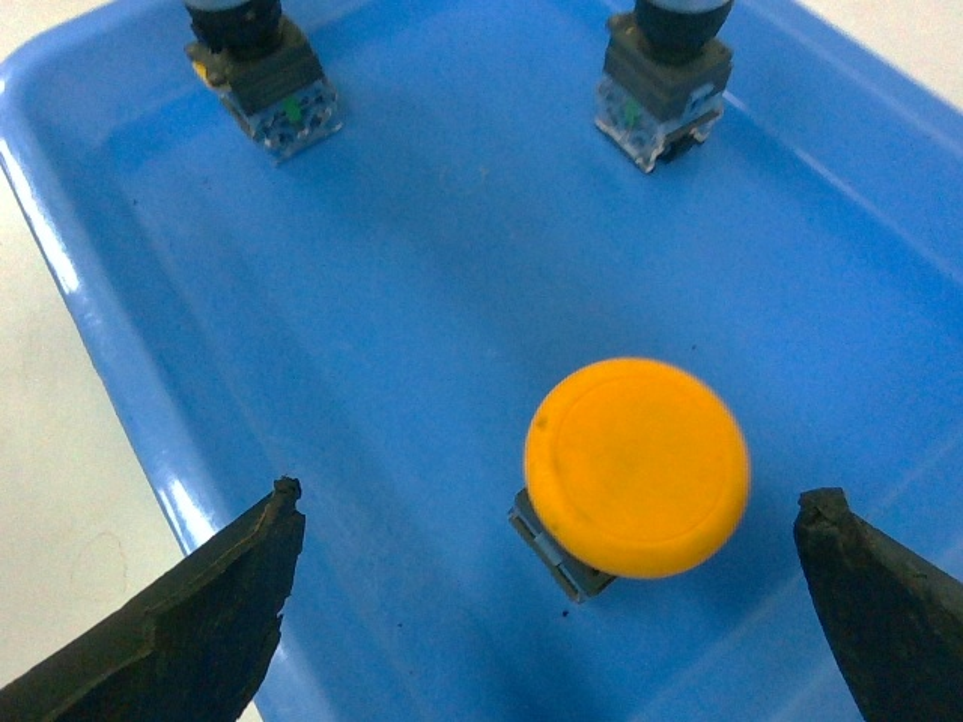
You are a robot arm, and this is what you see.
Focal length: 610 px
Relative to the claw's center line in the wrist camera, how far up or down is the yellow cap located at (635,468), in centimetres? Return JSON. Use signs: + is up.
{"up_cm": 0.8}
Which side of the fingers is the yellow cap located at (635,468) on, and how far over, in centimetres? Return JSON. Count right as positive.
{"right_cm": 1.5}
